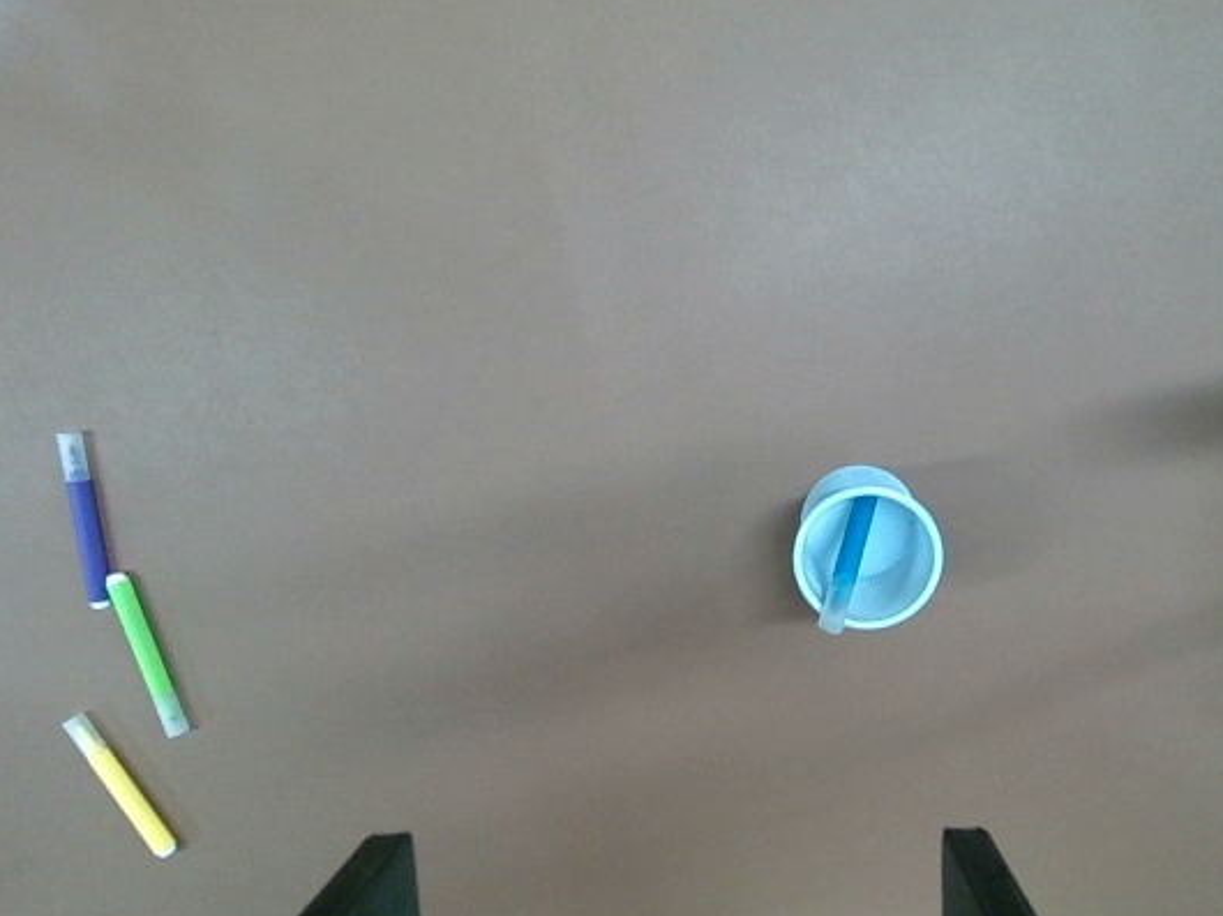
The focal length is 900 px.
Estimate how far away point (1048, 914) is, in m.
0.70
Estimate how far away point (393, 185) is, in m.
0.60
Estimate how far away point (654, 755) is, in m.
0.68
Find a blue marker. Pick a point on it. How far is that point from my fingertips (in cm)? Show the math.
Where the fingertips would meet: pixel (680, 845), depth ≈ 16.4 cm
Blue marker: pixel (70, 441), depth ≈ 64.2 cm
Ahead = object depth − fingertip depth = 64.2 − 16.4 = 47.8 cm
Right of the fingertips ≈ -47.5 cm
Down from the fingertips ≈ -11.7 cm
Total distance = √(ahead² + right² + down²) = √(47.8² + (-47.5)² + (-11.7)²) = 68.4 cm
